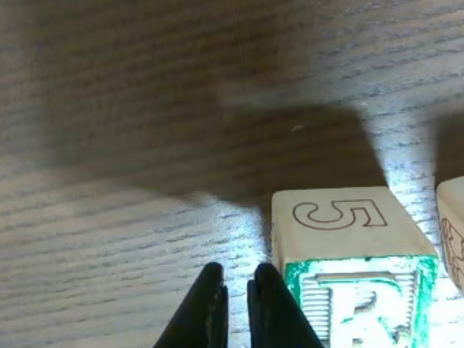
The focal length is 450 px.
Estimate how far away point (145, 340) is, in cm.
12.8
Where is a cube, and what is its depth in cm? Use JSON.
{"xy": [354, 249], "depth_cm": 8.8}
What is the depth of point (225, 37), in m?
0.101
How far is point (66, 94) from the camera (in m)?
0.106
